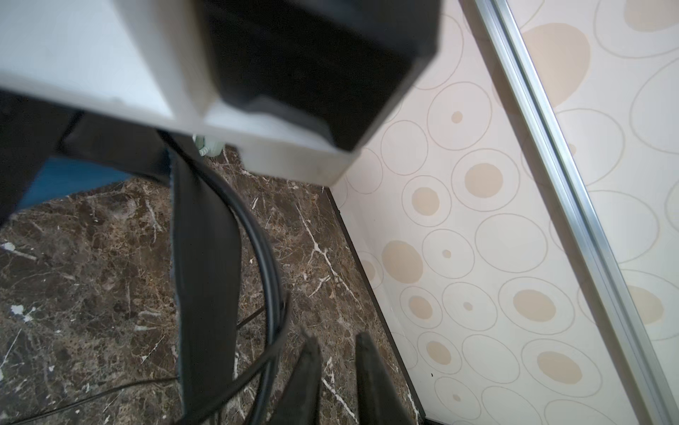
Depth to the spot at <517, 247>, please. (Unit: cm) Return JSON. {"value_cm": 41.0}
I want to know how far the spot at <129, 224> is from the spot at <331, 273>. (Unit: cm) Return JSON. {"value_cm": 36.3}
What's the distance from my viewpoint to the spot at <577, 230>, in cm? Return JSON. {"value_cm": 32.7}
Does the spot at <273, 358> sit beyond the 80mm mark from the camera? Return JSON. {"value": true}
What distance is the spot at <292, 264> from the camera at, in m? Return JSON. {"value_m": 0.481}
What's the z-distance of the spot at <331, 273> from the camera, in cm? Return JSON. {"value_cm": 53.9}
